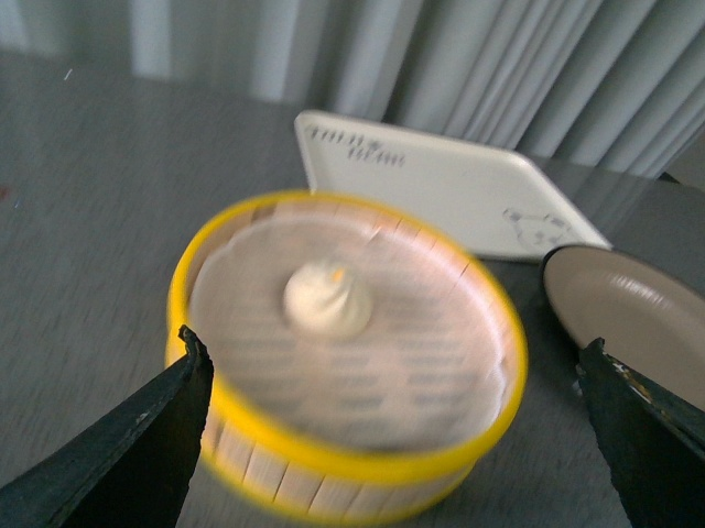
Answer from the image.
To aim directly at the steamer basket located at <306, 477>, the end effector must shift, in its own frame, down.
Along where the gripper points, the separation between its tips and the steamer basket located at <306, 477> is 5 cm.
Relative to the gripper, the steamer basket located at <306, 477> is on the left.
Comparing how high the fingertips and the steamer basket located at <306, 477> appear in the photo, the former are higher.
